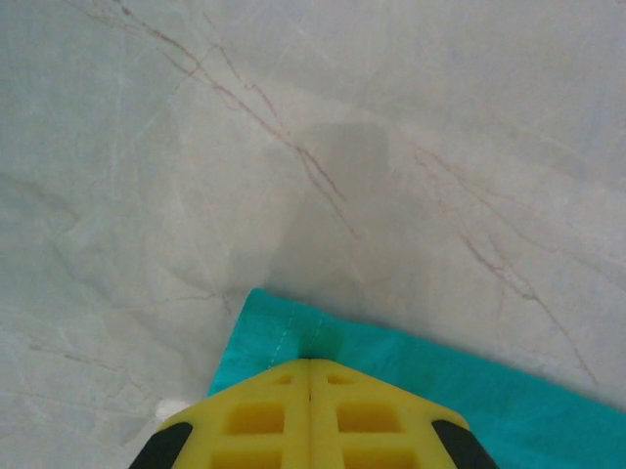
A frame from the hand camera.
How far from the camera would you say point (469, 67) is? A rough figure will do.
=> 9 cm
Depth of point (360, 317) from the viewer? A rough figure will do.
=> 10 cm
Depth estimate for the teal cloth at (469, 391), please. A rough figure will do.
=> 9 cm
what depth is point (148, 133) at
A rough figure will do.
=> 9 cm
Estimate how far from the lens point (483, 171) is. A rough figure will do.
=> 9 cm
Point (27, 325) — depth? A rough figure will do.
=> 10 cm
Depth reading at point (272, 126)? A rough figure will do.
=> 9 cm
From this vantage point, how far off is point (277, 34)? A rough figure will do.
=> 9 cm
